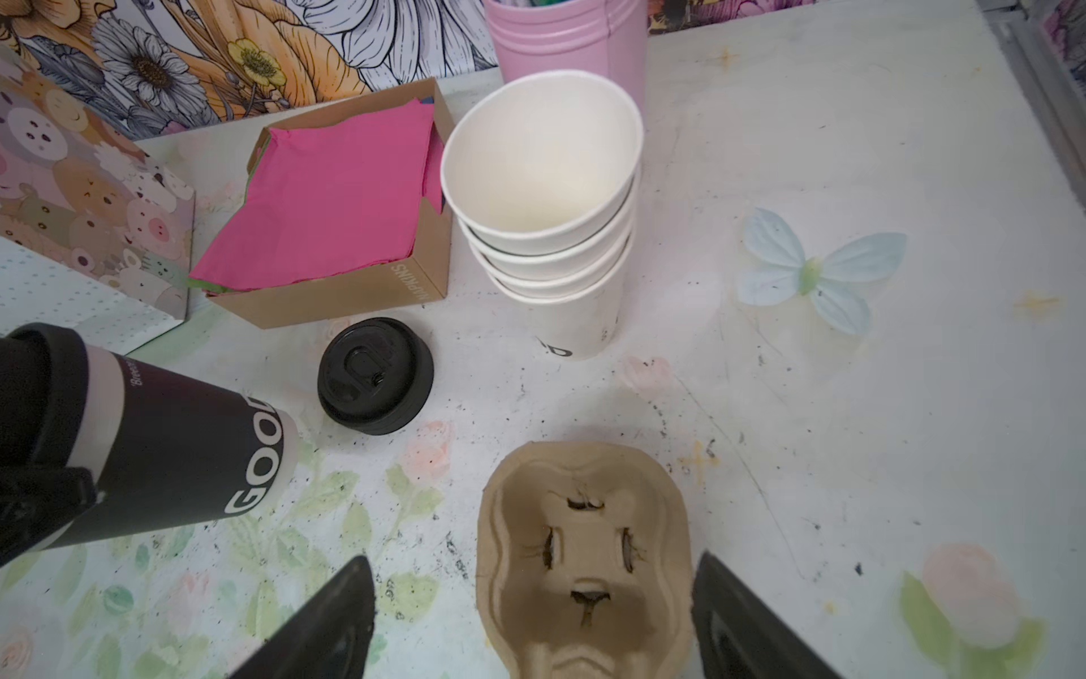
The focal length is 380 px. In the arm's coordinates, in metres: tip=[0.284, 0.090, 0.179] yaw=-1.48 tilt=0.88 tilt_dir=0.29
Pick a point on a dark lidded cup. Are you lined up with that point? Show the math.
Dark lidded cup: at (176, 453)
Where the gripper would land if lowered straight down: (593, 545)
Offset right in the picture ≈ -0.175 m
Offset up in the picture ≈ 0.037 m
Picture right, in the arm's axes = (cos(yaw), sin(yaw)) = (cos(-1.48), sin(-1.48)) = (0.091, -0.996)
Picture up, in the arm's axes = (-sin(yaw), cos(yaw)) = (0.996, 0.091)
Move = offset right · picture right + offset up · picture up = -0.175 · (0.091, -0.996) + 0.037 · (0.996, 0.091) = (0.021, 0.178) m
Target = tip + move = (0.284, 0.090) + (0.021, 0.178) = (0.305, 0.268) m
Distance to move = √(0.021² + 0.178²) = 0.179 m
Lined up (within 0.02 m)? 0.179 ≥ 0.02, so no
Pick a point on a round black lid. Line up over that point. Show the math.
Round black lid: at (375, 377)
Where the gripper would land if lowered straight down: (593, 545)
Offset right in the picture ≈ -0.163 m
Offset up in the picture ≈ 0.108 m
Picture right, in the arm's axes = (cos(yaw), sin(yaw)) = (cos(-1.48), sin(-1.48)) = (0.091, -0.996)
Picture up, in the arm's axes = (-sin(yaw), cos(yaw)) = (0.996, 0.091)
Move = offset right · picture right + offset up · picture up = -0.163 · (0.091, -0.996) + 0.108 · (0.996, 0.091) = (0.093, 0.172) m
Target = tip + move = (0.284, 0.090) + (0.093, 0.172) = (0.377, 0.262) m
Distance to move = √(0.093² + 0.172²) = 0.196 m
Lined up before moving (within 0.02 m)? 0.196 ≥ 0.02, so no
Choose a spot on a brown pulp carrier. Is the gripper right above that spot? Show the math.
Brown pulp carrier: at (511, 488)
Where the gripper would land if lowered straight down: (593, 545)
Offset right in the picture ≈ -0.041 m
Offset up in the picture ≈ 0.028 m
Picture right, in the arm's axes = (cos(yaw), sin(yaw)) = (cos(-1.48), sin(-1.48)) = (0.091, -0.996)
Picture up, in the arm's axes = (-sin(yaw), cos(yaw)) = (0.996, 0.091)
Move = offset right · picture right + offset up · picture up = -0.041 · (0.091, -0.996) + 0.028 · (0.996, 0.091) = (0.024, 0.043) m
Target = tip + move = (0.284, 0.090) + (0.024, 0.043) = (0.308, 0.133) m
Distance to move = √(0.024² + 0.043²) = 0.049 m
Lined up (within 0.02 m)? 0.049 ≥ 0.02, so no
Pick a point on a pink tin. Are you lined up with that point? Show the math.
Pink tin: at (564, 41)
Where the gripper would land if lowered straight down: (593, 545)
Offset right in the picture ≈ 0.008 m (as if seen from straight overhead; perspective puts the point's pixel left of the landing spot)
Offset up in the picture ≈ 0.251 m
Picture right, in the arm's axes = (cos(yaw), sin(yaw)) = (cos(-1.48), sin(-1.48)) = (0.091, -0.996)
Picture up, in the arm's axes = (-sin(yaw), cos(yaw)) = (0.996, 0.091)
Move = offset right · picture right + offset up · picture up = 0.008 · (0.091, -0.996) + 0.251 · (0.996, 0.091) = (0.251, 0.015) m
Target = tip + move = (0.284, 0.090) + (0.251, 0.015) = (0.535, 0.105) m
Distance to move = √(0.251² + 0.015²) = 0.251 m
Lined up (within 0.02 m)? 0.251 ≥ 0.02, so no
